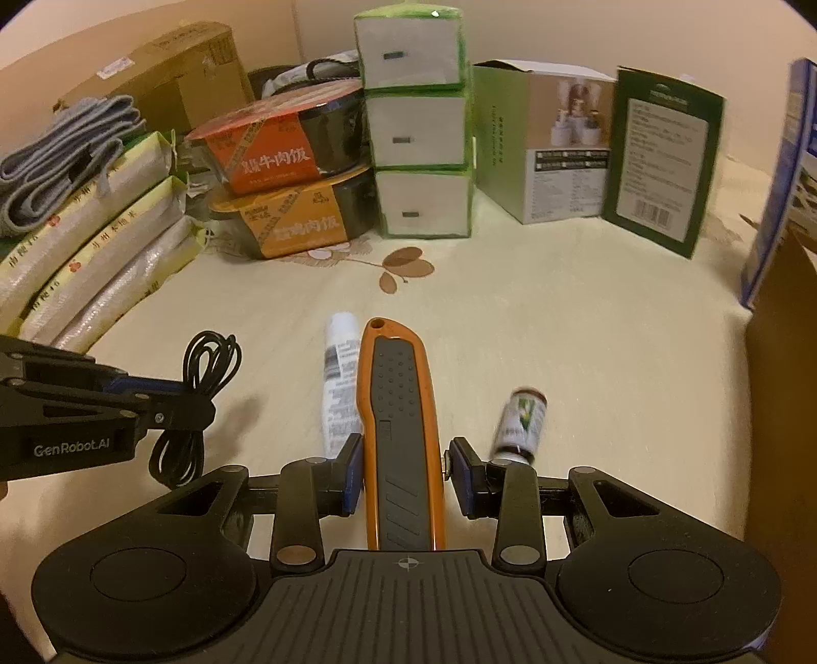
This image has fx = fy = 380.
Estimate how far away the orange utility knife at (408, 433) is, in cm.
13.4
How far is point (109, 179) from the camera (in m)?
0.308
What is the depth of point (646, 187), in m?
0.347
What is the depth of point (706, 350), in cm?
25.3
